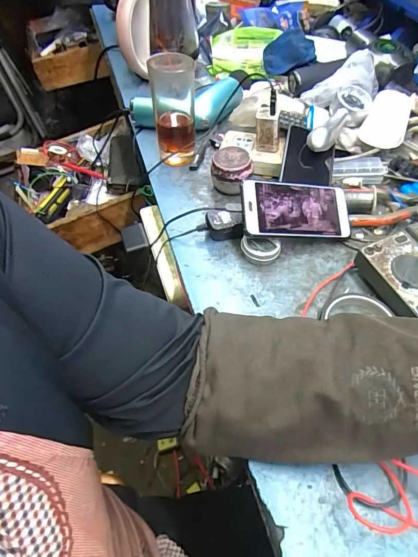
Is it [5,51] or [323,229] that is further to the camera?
[5,51]

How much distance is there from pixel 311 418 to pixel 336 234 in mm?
279

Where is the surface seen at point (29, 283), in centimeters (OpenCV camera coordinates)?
(-10.8, 0.2, 23.9)

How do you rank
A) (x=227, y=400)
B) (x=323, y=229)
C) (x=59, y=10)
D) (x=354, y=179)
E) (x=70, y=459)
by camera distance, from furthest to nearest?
1. (x=59, y=10)
2. (x=354, y=179)
3. (x=323, y=229)
4. (x=227, y=400)
5. (x=70, y=459)

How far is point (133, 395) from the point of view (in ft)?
0.96

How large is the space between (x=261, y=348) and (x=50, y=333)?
155mm

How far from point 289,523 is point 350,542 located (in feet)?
0.16

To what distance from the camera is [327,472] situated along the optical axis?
0.33 meters

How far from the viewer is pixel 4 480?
22.4 cm

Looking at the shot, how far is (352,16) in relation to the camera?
936mm

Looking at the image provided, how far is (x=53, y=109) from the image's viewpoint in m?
1.81

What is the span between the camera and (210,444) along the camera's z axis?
31.4 centimetres

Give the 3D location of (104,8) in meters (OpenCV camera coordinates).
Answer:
(-0.295, -0.775, 1.046)

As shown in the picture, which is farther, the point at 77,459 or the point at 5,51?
the point at 5,51

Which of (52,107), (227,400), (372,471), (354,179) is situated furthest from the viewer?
(52,107)

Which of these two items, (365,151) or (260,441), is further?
(365,151)

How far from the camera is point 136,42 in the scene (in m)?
0.71

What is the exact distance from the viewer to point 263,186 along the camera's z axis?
47.5 cm

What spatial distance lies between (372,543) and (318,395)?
0.429ft

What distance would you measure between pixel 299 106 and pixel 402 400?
1.742ft

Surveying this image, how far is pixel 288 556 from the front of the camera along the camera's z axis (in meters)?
0.30

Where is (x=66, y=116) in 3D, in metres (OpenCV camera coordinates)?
(-0.686, -0.797, 1.840)
